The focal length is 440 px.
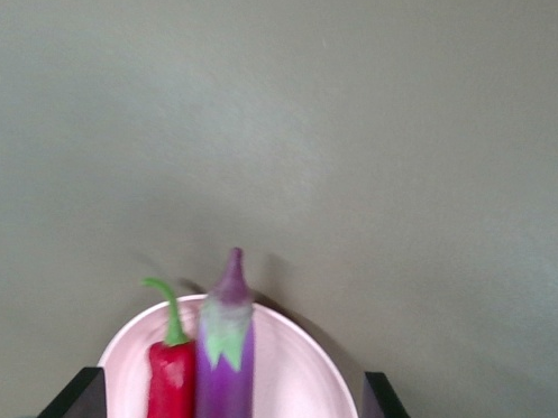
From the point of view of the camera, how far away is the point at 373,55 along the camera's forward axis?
0.30 meters

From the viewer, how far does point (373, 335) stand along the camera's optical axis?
0.30 m

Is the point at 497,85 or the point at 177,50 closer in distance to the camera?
the point at 497,85

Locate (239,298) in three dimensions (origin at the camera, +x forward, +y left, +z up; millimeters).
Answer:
(260, 24, -54)

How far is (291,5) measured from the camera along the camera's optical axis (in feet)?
1.01

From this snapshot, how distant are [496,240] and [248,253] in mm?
164

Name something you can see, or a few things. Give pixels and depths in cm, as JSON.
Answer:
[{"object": "pale pink plate", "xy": [303, 407], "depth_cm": 30.0}, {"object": "red chili", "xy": [166, 414], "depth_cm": 28.3}, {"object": "purple eggplant", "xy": [225, 396], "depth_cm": 25.8}]

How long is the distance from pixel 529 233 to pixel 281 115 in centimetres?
17.8

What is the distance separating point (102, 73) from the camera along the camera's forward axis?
1.103 feet

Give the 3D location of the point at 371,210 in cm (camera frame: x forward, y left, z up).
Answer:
(29.7, -6.2, -0.1)

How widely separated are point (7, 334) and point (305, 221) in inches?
10.85

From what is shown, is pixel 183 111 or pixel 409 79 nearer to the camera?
pixel 409 79

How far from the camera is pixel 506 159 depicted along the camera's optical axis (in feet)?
0.92

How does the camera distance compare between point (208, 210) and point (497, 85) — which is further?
point (208, 210)

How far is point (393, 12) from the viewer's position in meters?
0.29

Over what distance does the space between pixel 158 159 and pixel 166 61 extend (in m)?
0.07

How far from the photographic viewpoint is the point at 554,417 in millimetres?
273

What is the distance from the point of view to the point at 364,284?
29.7cm
